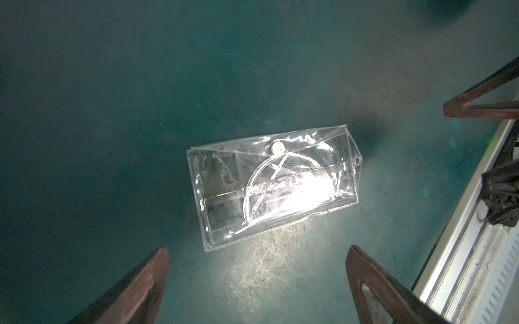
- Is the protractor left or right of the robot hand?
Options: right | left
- right
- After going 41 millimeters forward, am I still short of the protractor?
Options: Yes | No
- Yes
